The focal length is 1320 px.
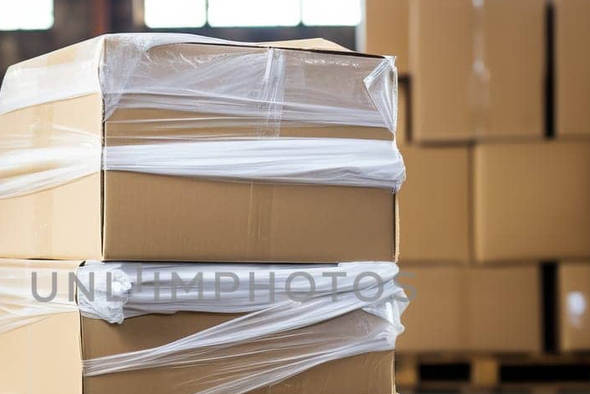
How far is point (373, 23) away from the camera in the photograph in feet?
27.8

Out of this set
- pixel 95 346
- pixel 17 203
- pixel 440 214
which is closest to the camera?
pixel 95 346

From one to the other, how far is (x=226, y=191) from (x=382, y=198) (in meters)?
0.39

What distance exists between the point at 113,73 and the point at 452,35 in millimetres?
5724

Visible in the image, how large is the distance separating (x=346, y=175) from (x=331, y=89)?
19 centimetres

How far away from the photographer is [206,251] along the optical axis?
2.71 m

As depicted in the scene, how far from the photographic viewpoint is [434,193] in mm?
8117

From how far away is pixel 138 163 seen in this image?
265 cm

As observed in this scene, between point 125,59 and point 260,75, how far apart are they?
308 millimetres

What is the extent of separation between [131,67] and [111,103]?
0.27ft

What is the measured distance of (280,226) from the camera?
110 inches

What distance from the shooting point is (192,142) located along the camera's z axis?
271cm

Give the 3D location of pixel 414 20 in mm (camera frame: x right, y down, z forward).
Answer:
(720, -1061, 8147)

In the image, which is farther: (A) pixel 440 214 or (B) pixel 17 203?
(A) pixel 440 214

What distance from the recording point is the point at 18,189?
3.00m

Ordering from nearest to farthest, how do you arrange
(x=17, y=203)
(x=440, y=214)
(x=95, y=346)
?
(x=95, y=346) < (x=17, y=203) < (x=440, y=214)

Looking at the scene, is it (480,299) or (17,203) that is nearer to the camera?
(17,203)

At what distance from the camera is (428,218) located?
8082 millimetres

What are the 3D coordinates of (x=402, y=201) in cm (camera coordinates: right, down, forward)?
(66, 3, 813)

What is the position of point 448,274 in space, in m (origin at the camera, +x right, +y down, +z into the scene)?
(0.94, 0.47, 8.11)

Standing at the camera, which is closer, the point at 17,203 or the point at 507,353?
the point at 17,203

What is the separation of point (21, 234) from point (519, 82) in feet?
18.1

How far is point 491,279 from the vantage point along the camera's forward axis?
810cm
